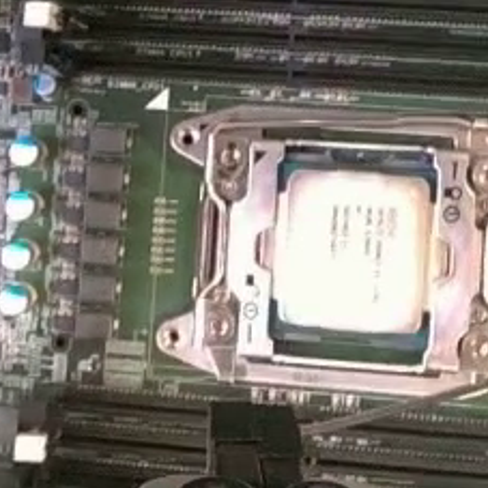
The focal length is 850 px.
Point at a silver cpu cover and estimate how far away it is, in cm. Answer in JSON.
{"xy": [366, 246], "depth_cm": 22.6}
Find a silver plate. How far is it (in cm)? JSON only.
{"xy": [237, 145], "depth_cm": 23.2}
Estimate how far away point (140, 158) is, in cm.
24.0
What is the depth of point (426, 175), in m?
0.227
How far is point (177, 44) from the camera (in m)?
0.240
